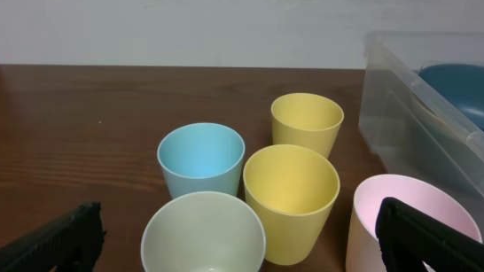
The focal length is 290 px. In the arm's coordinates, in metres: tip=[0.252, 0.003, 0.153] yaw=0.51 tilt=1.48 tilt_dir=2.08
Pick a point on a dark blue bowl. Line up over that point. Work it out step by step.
Dark blue bowl: at (477, 87)
Where the gripper would land: below the picture
Gap right in the picture ~ 0.319 m
Gap up in the picture ~ 0.272 m
Picture right, in the arm's axes = (cos(yaw), sin(yaw)) = (cos(0.51), sin(0.51)) = (0.873, 0.488)
Picture up, in the arm's axes = (-sin(yaw), cos(yaw)) = (-0.488, 0.873)
Move = gap right * picture right + gap up * picture up = 0.319 * (0.873, 0.488) + 0.272 * (-0.488, 0.873) = (0.146, 0.393) m
Goal = tip + move = (0.252, 0.003) + (0.146, 0.393) = (0.398, 0.396) m
Distance to move = sqrt(0.146**2 + 0.393**2) = 0.419 m
Already lined up (within 0.02 m)? 0.419 >= 0.02, so no
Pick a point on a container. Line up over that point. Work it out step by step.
Container: at (432, 147)
Where the gripper would land: below the picture
Gap right in the picture ~ 0.171 m
Gap up in the picture ~ 0.130 m
Picture right, in the arm's axes = (cos(yaw), sin(yaw)) = (cos(0.51), sin(0.51)) = (0.873, 0.488)
Picture up, in the arm's axes = (-sin(yaw), cos(yaw)) = (-0.488, 0.873)
Move = gap right * picture right + gap up * picture up = 0.171 * (0.873, 0.488) + 0.130 * (-0.488, 0.873) = (0.086, 0.197) m
Goal = tip + move = (0.252, 0.003) + (0.086, 0.197) = (0.338, 0.200) m
Distance to move = sqrt(0.086**2 + 0.197**2) = 0.215 m
Already lined up (within 0.02 m)? 0.215 >= 0.02, so no
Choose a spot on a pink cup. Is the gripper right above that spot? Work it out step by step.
Pink cup: at (408, 189)
Where the gripper would land: below the picture
Gap right in the picture ~ 0.139 m
Gap up in the picture ~ 0.097 m
Picture right, in the arm's axes = (cos(yaw), sin(yaw)) = (cos(0.51), sin(0.51)) = (0.873, 0.488)
Picture up, in the arm's axes = (-sin(yaw), cos(yaw)) = (-0.488, 0.873)
Move = gap right * picture right + gap up * picture up = 0.139 * (0.873, 0.488) + 0.097 * (-0.488, 0.873) = (0.074, 0.153) m
Goal = tip + move = (0.252, 0.003) + (0.074, 0.153) = (0.326, 0.156) m
Distance to move = sqrt(0.074**2 + 0.153**2) = 0.170 m
Lined up (within 0.02 m)? 0.170 >= 0.02, so no
